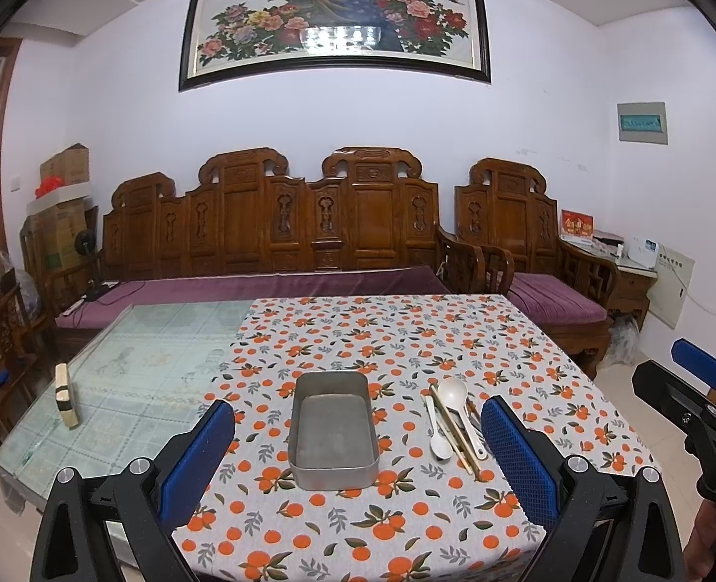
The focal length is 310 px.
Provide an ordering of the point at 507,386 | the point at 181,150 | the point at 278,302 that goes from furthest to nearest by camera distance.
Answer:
1. the point at 181,150
2. the point at 278,302
3. the point at 507,386

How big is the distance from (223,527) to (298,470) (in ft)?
0.442

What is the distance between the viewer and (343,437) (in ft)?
1.430

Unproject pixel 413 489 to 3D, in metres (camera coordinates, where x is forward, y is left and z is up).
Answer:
(0.346, -0.077, -0.267)

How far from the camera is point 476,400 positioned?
512 mm

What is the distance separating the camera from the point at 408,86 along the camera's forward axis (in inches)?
54.36

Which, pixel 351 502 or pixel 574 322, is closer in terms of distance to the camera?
pixel 351 502

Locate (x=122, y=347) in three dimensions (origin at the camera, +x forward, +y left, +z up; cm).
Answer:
(65.9, 66.4, -14.3)

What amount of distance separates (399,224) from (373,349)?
3.334 ft

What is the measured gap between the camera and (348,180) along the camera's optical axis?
1520 millimetres

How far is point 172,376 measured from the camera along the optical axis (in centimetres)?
56.7

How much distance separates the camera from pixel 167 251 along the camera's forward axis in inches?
59.69

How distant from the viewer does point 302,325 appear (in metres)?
0.783

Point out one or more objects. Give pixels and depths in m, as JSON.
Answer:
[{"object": "empty rectangular metal tray", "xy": [332, 436], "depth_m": 0.440}, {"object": "orange-print tablecloth", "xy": [408, 335], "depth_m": 0.741}]

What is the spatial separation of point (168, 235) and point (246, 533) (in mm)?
1688

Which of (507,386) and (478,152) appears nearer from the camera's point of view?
(507,386)

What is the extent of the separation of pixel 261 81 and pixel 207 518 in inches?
72.04

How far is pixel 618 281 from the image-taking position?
1.060m
